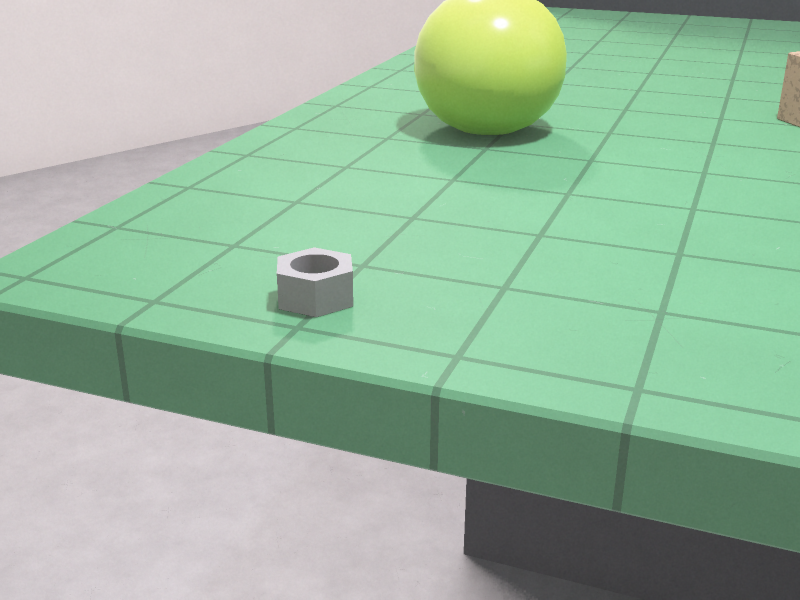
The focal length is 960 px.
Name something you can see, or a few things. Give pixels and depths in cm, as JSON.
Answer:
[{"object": "nut", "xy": [315, 287], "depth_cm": 31.9}]

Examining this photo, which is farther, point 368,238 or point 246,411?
point 368,238

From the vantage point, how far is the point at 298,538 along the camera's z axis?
130.1 centimetres

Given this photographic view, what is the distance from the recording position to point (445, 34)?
49.0 cm

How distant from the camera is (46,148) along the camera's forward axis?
2.772m

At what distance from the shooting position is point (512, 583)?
1223mm

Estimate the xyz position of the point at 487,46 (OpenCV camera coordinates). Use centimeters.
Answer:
(4.4, -12.7, 48.1)

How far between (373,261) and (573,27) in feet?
1.809

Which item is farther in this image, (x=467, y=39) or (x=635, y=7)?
(x=635, y=7)

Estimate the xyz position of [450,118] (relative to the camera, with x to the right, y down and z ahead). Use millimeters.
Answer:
(27, -96, 511)

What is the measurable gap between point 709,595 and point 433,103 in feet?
2.861

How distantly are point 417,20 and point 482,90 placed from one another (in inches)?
127.39

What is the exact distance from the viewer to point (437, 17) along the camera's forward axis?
50.0 centimetres

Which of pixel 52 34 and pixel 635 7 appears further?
pixel 52 34

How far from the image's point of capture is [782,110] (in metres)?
0.556

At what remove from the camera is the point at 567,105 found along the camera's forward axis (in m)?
0.591

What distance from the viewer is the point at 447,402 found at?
0.282 meters

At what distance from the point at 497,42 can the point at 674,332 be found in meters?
0.220
